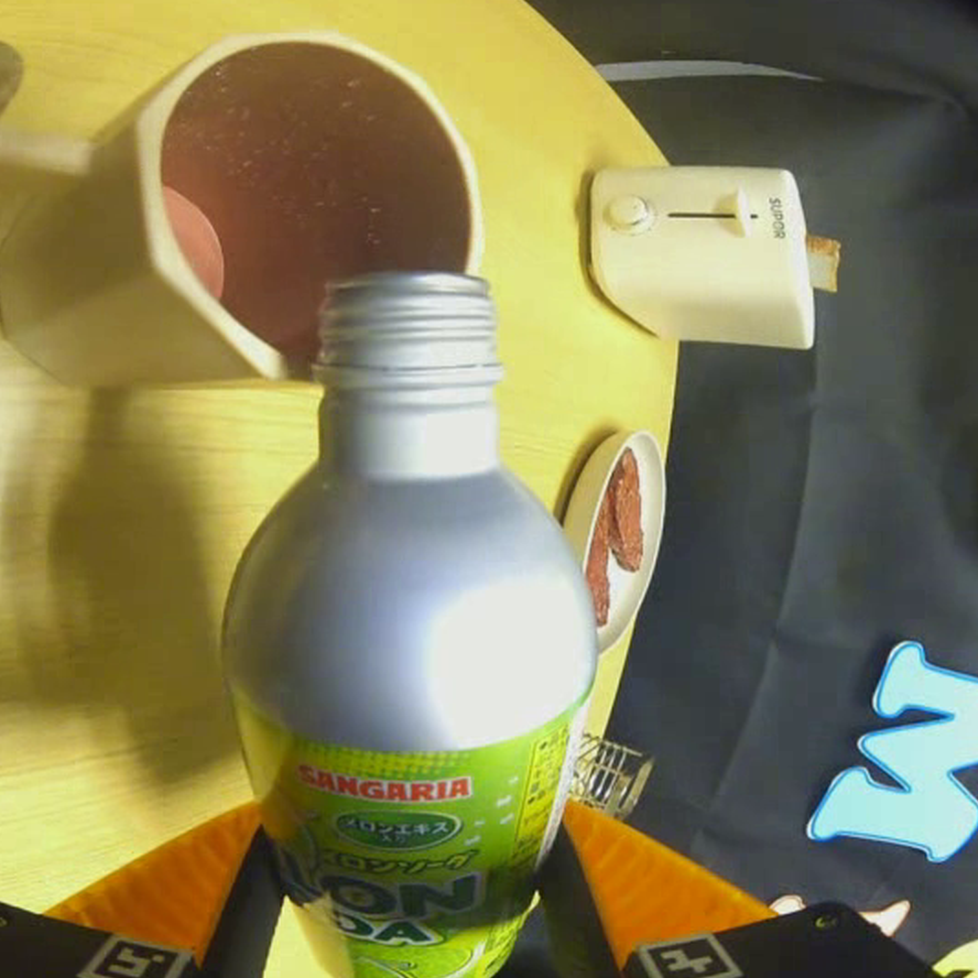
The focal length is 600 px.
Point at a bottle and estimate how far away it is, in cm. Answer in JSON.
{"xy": [407, 619], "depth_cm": 7.8}
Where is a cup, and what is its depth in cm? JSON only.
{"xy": [251, 217], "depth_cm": 16.3}
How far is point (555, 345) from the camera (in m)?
0.37
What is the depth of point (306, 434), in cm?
24.1
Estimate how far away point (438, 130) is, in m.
0.11
